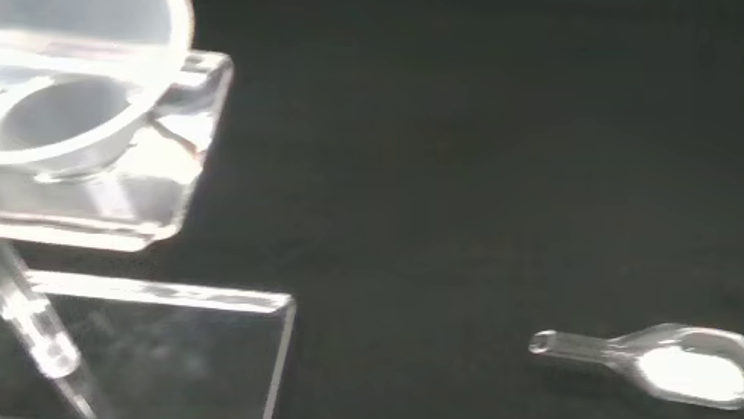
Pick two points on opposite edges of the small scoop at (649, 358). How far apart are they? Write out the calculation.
Physical size ≈ 3.2 cm
Edges: (645, 392), (655, 324)
Apparent size = sqrt((655 - 645)^2 + (392 - 324)^2) = 69 px
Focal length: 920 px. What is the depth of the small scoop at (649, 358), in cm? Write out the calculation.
Distance from the camera = focal length * physical size / apparent size = 920 * 3.2 / 69 = 42.7 cm
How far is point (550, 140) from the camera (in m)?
0.527
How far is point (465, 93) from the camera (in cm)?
54.7
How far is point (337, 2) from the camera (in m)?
0.591
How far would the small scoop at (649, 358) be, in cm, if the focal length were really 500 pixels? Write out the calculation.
Distance from the camera = focal length * physical size / apparent size = 500 * 3.2 / 69 = 23.2 cm
